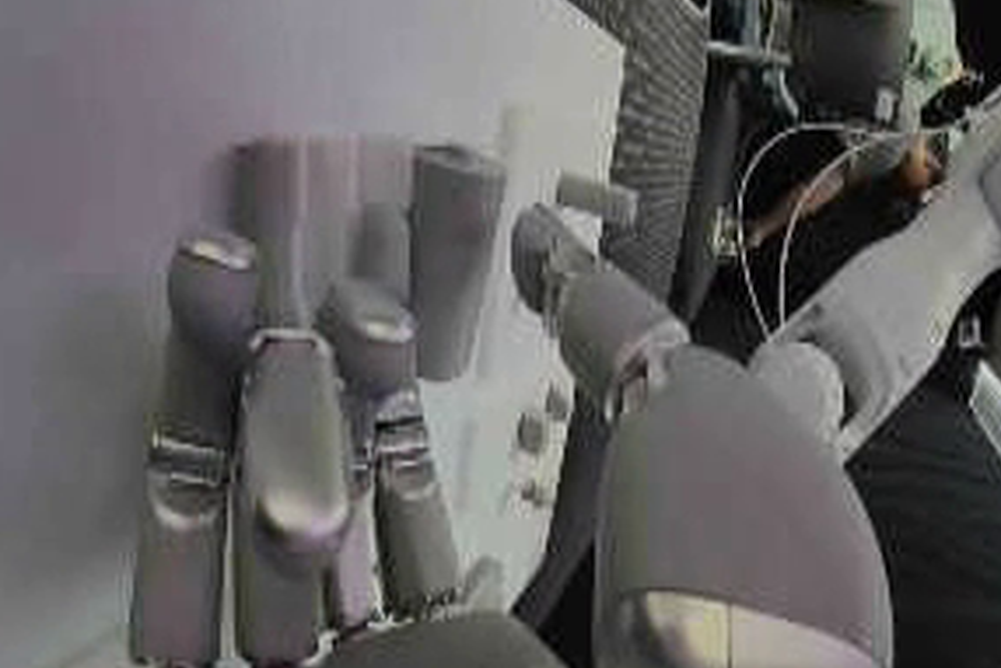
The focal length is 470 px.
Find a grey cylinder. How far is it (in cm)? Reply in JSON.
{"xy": [453, 194], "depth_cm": 13.9}
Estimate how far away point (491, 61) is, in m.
0.184
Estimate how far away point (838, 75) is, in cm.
88.4
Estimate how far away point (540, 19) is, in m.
0.206
